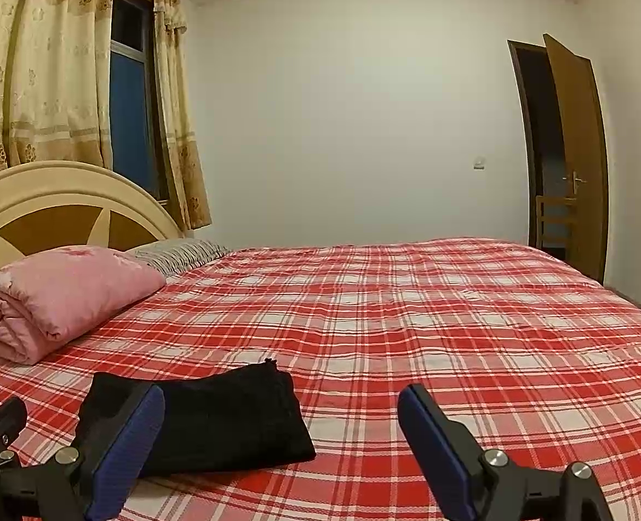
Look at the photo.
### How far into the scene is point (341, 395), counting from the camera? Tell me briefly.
Roughly 0.46 m from the viewpoint.

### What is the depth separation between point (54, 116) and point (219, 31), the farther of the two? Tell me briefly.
About 1.25 m.

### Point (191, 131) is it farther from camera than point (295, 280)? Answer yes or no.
Yes

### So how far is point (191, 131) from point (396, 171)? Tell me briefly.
Looks like 1.40 m.

